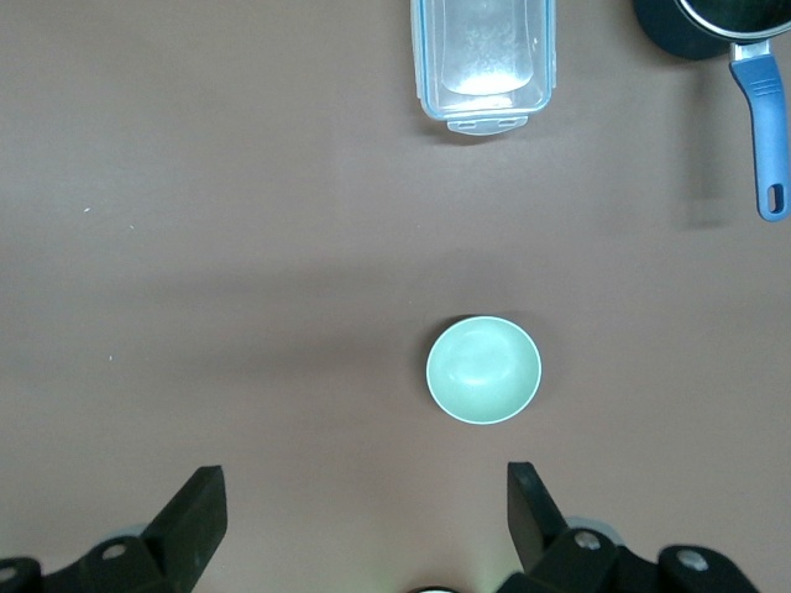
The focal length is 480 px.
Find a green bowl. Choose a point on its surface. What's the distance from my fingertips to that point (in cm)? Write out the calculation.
Where the fingertips would meet: at (367, 472), depth ≈ 16.4 cm
Green bowl: at (485, 361), depth ≈ 60.6 cm
Forward = object depth − fingertip depth = 60.6 − 16.4 = 44.2 cm
Right of the fingertips ≈ 12.0 cm
Down from the fingertips ≈ 2.0 cm
Total distance = √(forward² + right² + down²) = √(44.2² + 12.0² + 2.0²) = 45.8 cm
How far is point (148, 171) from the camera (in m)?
0.58
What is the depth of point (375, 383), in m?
0.63
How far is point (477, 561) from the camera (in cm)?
67.5
